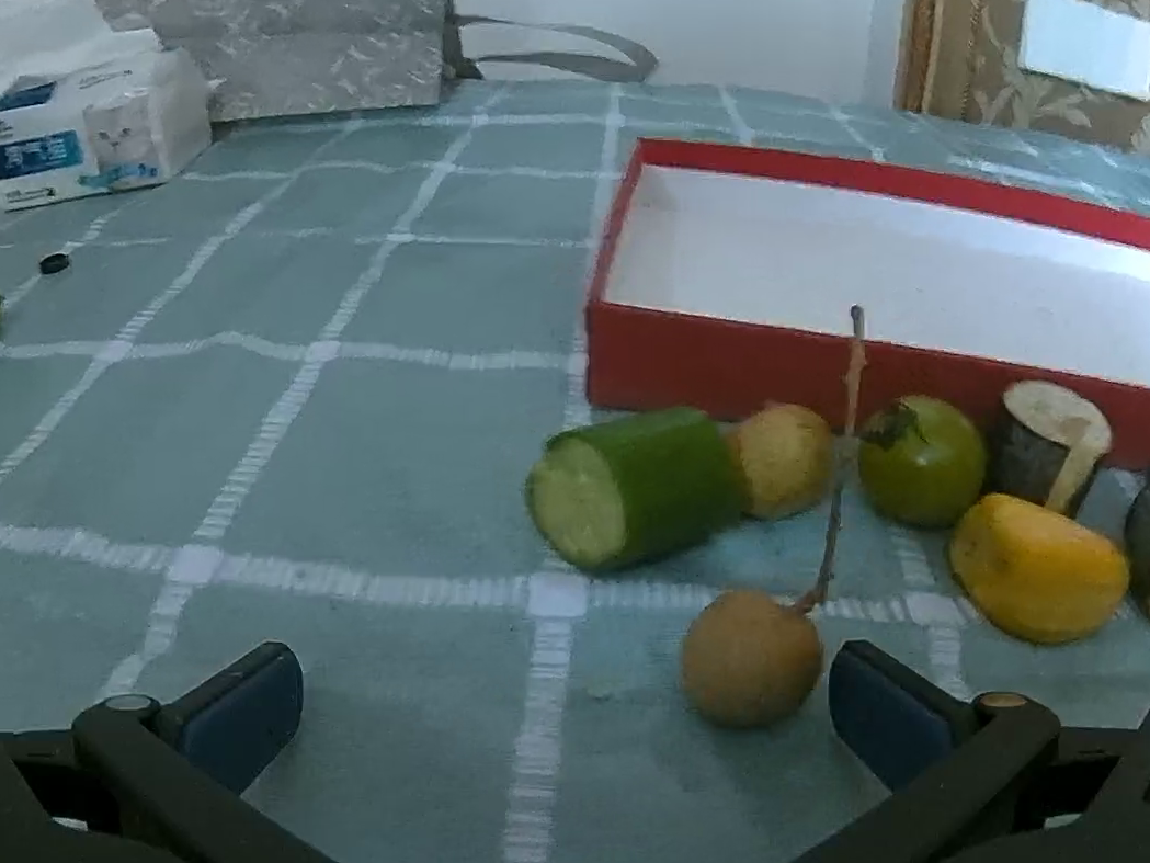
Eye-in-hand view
If you stood in front of the camera looking at it, would the grey bag seen at <292, 33> be on your right?
Answer: yes
If you pan a magnifier upward starting at the photo's bottom edge, which of the cucumber stub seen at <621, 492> or the brown round fruit seen at <749, 656> does it pass over first?
Answer: the brown round fruit
